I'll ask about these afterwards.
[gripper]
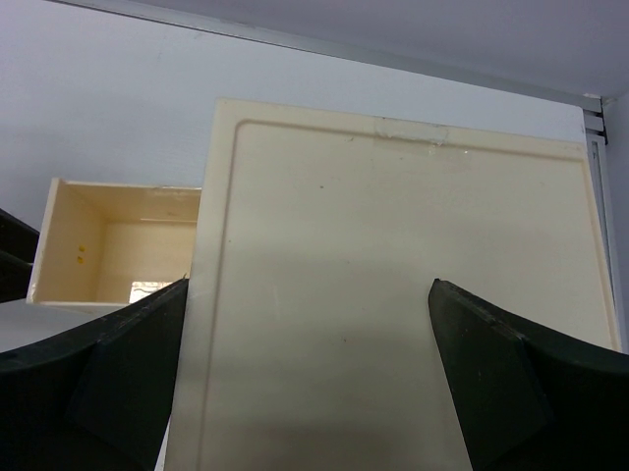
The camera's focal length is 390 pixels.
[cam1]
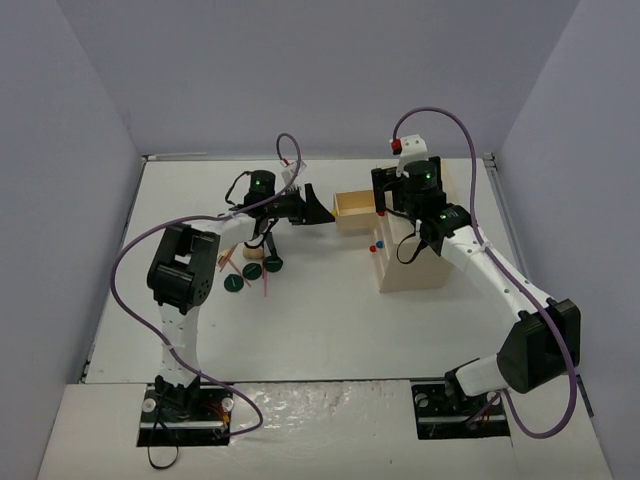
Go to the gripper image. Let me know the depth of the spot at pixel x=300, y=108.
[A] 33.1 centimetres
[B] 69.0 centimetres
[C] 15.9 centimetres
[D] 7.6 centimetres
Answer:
C
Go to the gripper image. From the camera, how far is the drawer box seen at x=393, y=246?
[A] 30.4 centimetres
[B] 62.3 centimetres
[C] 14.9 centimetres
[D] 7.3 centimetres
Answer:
C
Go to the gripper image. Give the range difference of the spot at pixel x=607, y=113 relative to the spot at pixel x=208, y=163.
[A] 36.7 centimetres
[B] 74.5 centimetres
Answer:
A
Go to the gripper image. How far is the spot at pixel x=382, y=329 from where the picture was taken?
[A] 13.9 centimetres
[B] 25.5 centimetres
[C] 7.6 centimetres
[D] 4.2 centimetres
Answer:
A
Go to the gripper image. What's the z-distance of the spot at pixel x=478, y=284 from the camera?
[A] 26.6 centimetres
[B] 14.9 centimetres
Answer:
B
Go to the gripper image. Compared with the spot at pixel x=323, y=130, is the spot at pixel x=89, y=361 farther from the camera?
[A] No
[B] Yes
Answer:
A
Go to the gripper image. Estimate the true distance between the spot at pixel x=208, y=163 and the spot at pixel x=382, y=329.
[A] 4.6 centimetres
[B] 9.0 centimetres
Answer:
B
